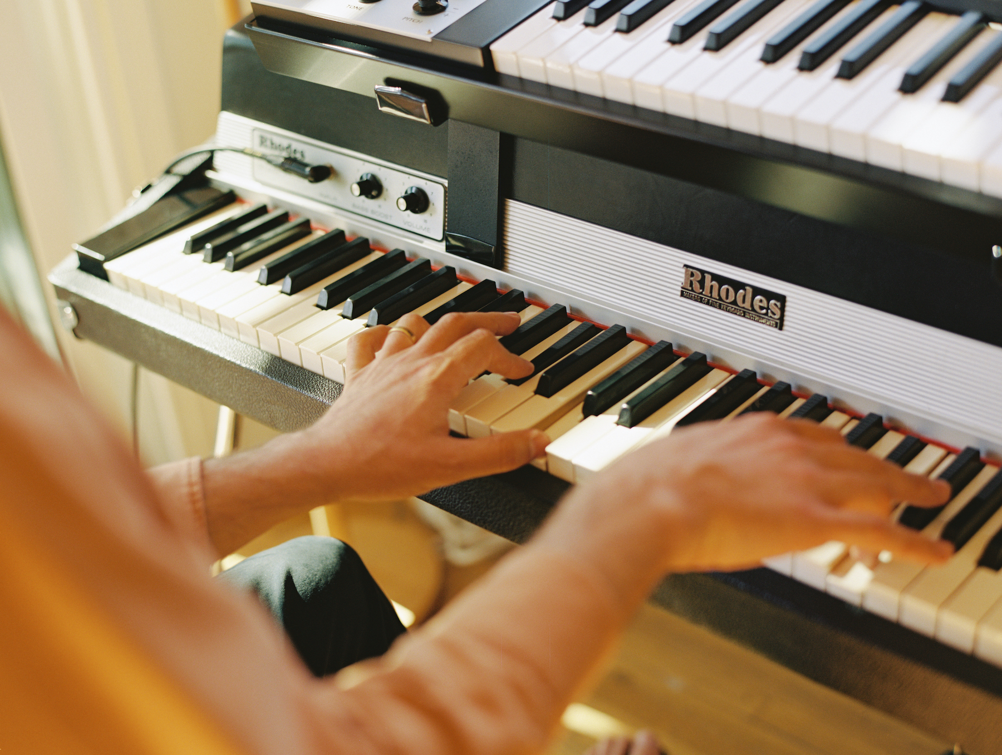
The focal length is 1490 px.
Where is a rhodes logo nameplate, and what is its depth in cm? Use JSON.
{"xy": [733, 296], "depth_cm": 94.0}
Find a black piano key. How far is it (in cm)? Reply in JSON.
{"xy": [663, 389], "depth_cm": 93.0}
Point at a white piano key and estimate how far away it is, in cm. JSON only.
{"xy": [903, 571], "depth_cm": 80.9}
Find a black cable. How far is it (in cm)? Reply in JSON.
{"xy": [268, 157], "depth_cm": 117.9}
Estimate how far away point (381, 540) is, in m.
1.486
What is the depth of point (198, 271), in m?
1.132
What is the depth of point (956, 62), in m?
0.874
